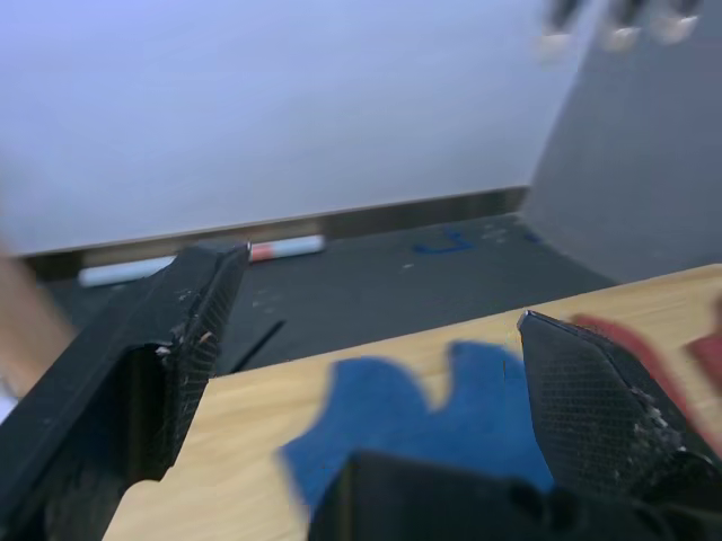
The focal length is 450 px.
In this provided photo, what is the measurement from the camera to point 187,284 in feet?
0.237

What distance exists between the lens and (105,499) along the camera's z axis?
2.50 inches

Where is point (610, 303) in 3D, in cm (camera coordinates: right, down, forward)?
(18.3, 2.6, 32.3)

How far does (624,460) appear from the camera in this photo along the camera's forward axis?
6.9cm

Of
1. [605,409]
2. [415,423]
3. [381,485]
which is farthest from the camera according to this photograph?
[415,423]

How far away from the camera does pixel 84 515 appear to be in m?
0.064

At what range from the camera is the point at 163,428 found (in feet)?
0.220

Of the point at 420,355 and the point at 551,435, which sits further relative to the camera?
the point at 420,355

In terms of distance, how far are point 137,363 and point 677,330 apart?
0.342 m

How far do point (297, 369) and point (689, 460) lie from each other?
0.852 feet

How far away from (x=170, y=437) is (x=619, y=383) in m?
0.072

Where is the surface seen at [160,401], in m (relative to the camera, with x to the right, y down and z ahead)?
(-0.030, 0.020, 0.065)

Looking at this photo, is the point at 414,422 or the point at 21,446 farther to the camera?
the point at 414,422

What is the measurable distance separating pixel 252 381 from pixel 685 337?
0.963 feet

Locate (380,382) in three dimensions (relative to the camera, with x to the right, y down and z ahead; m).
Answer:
(0.012, 0.072, 0.280)

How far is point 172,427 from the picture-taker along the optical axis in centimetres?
6.7

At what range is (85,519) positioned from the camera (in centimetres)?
6.4

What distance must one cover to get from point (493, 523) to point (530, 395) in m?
0.056

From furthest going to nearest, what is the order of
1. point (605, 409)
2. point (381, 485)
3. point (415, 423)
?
point (415, 423) → point (605, 409) → point (381, 485)

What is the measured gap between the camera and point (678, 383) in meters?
0.269

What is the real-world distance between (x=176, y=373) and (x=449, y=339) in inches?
9.62

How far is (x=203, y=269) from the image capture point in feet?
0.250

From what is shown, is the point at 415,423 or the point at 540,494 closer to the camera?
the point at 540,494
